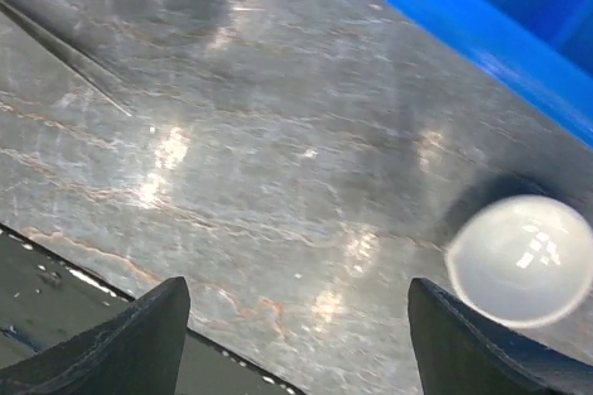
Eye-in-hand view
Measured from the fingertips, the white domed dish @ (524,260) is 13.6 cm away.
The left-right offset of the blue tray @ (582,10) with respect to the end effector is 9.1 cm right.
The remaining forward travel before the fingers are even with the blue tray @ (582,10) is 7.0 cm.
